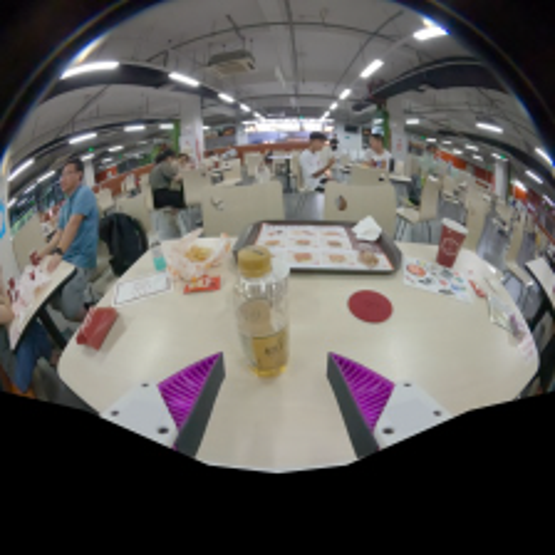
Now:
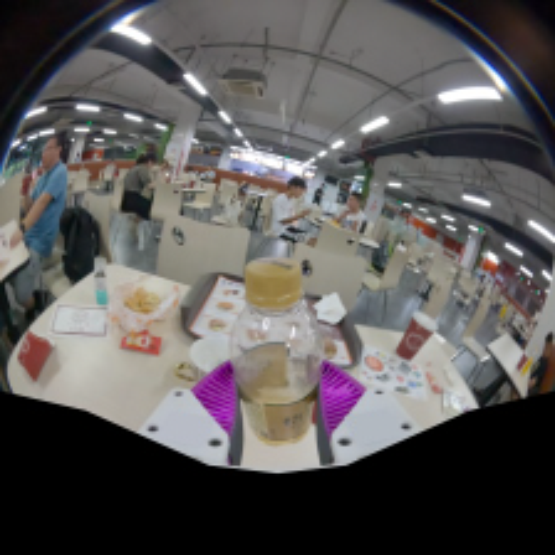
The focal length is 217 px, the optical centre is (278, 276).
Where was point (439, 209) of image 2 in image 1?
[461, 139]
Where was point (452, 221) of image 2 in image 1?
[476, 151]
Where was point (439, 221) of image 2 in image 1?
[465, 152]
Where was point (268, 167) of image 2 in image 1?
[286, 131]
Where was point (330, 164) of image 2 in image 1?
[346, 114]
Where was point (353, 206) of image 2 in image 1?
[377, 148]
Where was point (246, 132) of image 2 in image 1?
[253, 105]
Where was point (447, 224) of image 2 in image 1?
[472, 154]
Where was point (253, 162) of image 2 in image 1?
[270, 130]
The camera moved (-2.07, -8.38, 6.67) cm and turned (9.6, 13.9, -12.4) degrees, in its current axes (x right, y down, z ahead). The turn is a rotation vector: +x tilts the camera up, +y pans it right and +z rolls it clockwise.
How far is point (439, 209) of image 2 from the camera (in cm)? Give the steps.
Match in image 1: (461, 139)
Lens distortion: too large to triangulate
Estimated depth ≈ 579.3 cm
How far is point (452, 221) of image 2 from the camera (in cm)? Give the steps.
Match in image 1: (476, 151)
Lens distortion: too large to triangulate
Estimated depth ≈ 562.2 cm
